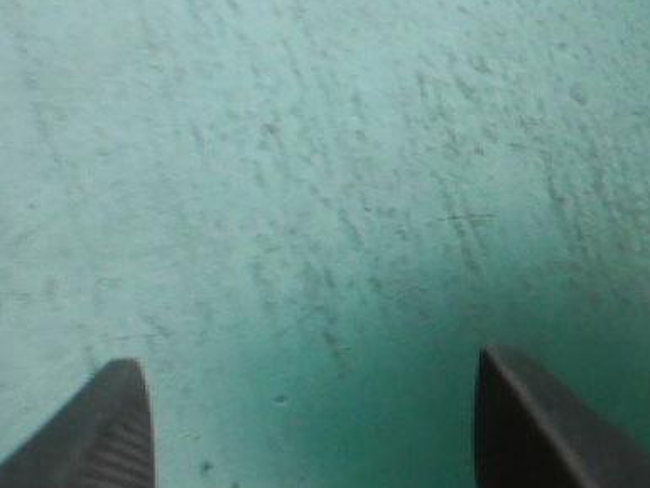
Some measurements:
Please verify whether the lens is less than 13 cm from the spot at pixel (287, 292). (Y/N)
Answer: N.
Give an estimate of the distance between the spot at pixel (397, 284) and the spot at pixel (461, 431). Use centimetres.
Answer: 5.4 cm.
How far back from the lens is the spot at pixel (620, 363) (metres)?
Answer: 0.329 m.
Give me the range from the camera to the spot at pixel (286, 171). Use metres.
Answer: 0.297 m.
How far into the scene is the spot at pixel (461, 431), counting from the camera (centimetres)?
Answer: 29.1 cm.
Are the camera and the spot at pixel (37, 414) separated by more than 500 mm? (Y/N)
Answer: N.
